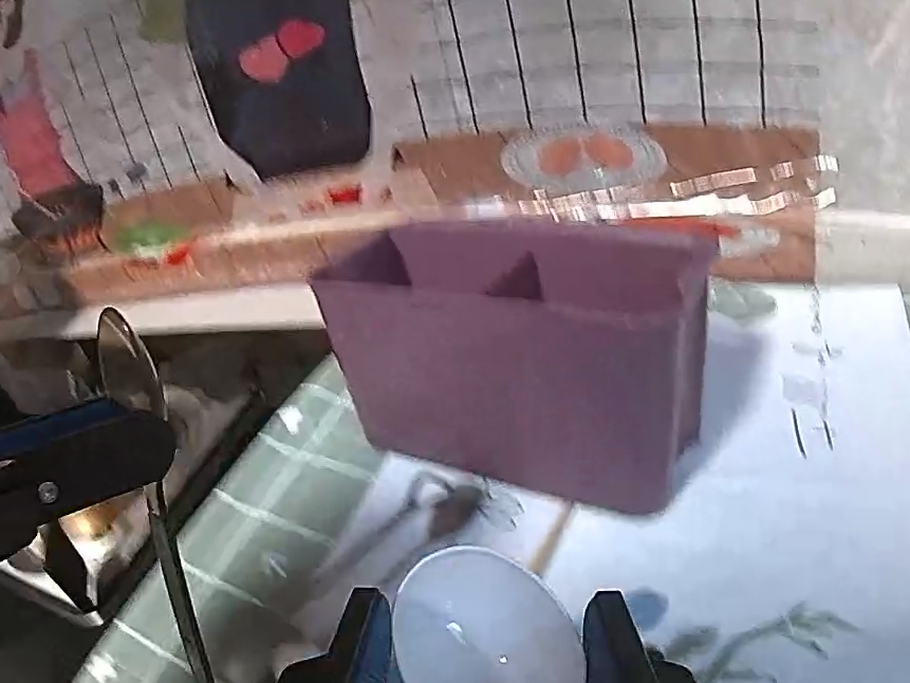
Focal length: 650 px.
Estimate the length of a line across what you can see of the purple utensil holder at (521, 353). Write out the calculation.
Physical size: about 13.2 cm
Edges: (493, 477), (517, 222)
Apparent size = sqrt((517 - 493)^2 + (477 - 222)^2) = 256 px
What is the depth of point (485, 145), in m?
0.441
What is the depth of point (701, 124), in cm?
38.1
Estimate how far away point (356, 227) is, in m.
0.517
